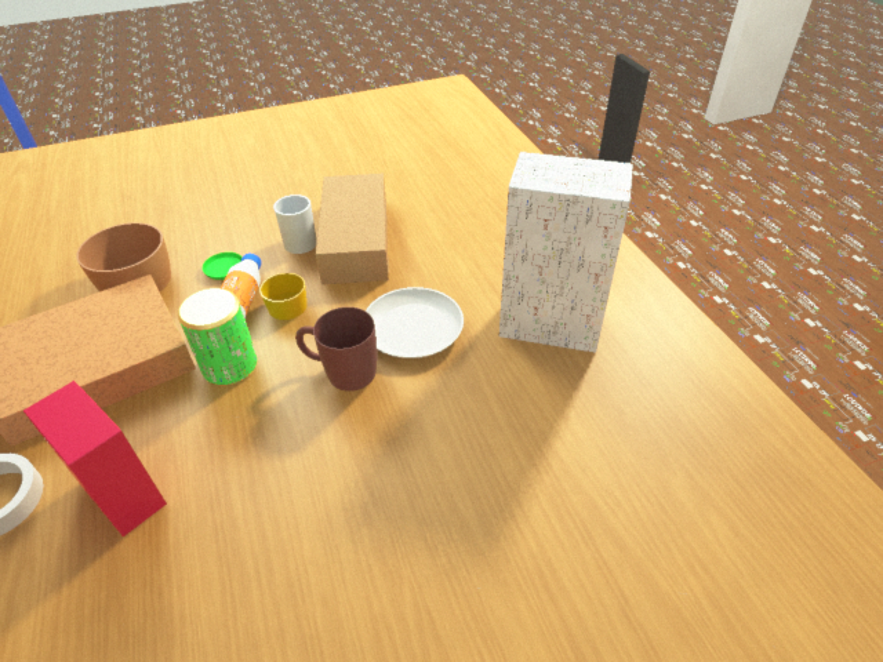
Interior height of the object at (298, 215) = 2.9 inches
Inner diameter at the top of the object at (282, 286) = 2.4 inches
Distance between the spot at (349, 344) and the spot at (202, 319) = 7.5 inches
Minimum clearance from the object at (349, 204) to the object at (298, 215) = 0.5 inches
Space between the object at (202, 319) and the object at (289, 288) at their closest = 2.5 inches
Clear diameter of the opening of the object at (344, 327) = 2.9 inches
